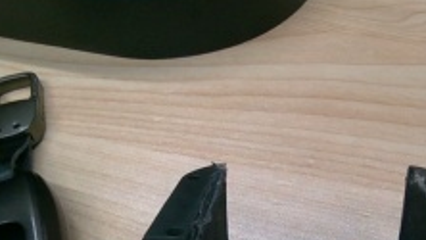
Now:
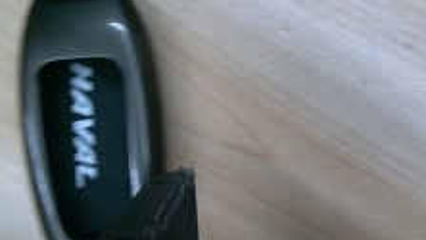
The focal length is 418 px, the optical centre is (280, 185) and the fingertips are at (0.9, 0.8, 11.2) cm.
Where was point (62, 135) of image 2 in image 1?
out of view
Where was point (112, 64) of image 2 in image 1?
[15, 227]
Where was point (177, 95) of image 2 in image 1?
out of view
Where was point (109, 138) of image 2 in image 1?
out of view
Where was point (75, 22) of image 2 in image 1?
out of view
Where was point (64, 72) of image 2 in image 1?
out of view
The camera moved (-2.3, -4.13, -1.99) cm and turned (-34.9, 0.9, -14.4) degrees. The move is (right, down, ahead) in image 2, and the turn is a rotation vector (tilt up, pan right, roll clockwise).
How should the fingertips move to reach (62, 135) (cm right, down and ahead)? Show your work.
In image 1: out of view, so can't triangulate
Depth ≈ 12.5 cm
Right of the camera = (x − centre x) × depth / focal length = (62 − 280) × 12.5 / 418 = -6.5 cm
Down from the camera = (y − centre y) × depth / focal length = (135 − 185) × 12.5 / 418 = -1.5 cm
From the fingertips = (right, down, depth) − fingertips = (-6.5, -1.5, 12.5) − (0.9, 0.8, 11.2) = (-7.4, -2.3, 1.3) cm
Between the fingers? no
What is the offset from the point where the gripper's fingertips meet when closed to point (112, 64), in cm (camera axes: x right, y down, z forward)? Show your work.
In image 1: (15, 227)
Lens distortion: small
With the camera's turn undone = (15, 227) rotated by (34.9, -0.9, 14.4) degrees = (-15, -137)
Disparity in y = -137 − 64 = -201 px
Pixels from centre = -137 − 185 = -322 px
Depth = (focal length × move down − pixels from centre × move ahead) / disparity = (418 × (-4.13) − (-322) × (-1.99)) / (-201) = (-1726.34 − 640.78) / (-201) = -2367.12 / (-201) = 11.8 cm
Right of the camera = (x − centre x) × depth / focal length = (112 − 280) × 11.8 / 418 = -4.7 cm
Down from the camera = (y − centre y) × depth / focal length = (64 − 185) × 11.8 / 418 = -3.4 cm
From the fingertips = (right, down, depth) − fingertips = (-4.7, -3.4, 11.8) − (0.9, 0.8, 11.2) = (-5.6, -4.2, 0.6) cm
Between the fingers? no
